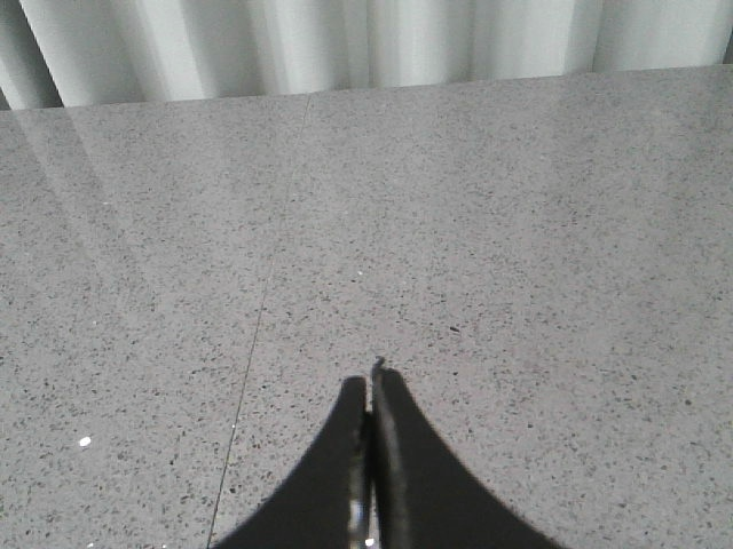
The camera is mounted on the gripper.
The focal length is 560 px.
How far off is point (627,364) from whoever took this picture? Point (627,364) sits 0.315 metres from the camera.
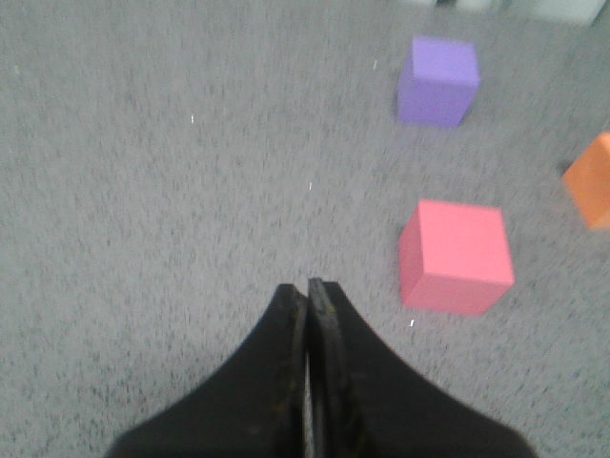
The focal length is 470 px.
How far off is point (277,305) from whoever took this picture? Point (277,305) sits 0.106 metres from the camera.
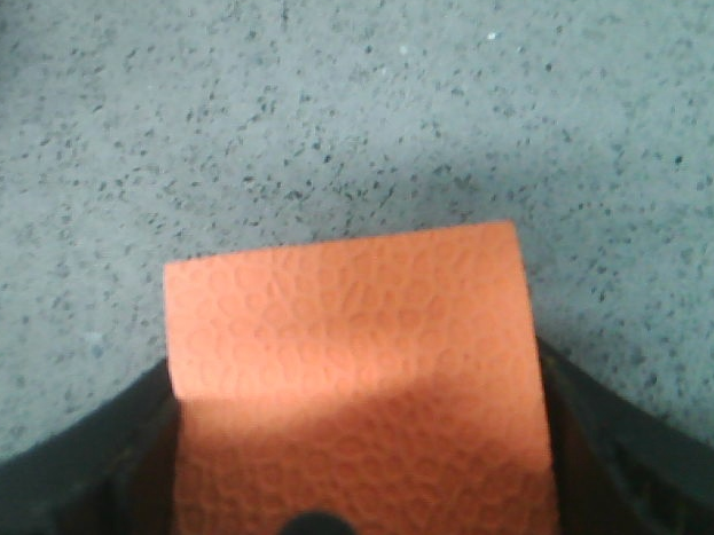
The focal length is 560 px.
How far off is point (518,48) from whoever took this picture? Point (518,48) sits 0.170 metres from the camera.
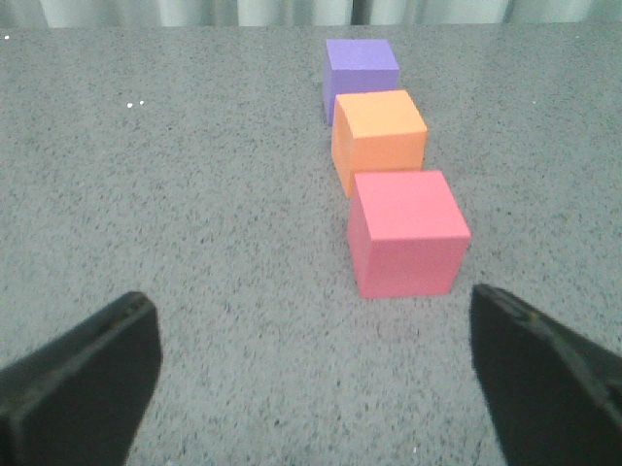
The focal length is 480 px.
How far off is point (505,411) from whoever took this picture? Point (505,411) sits 0.092 metres from the camera.
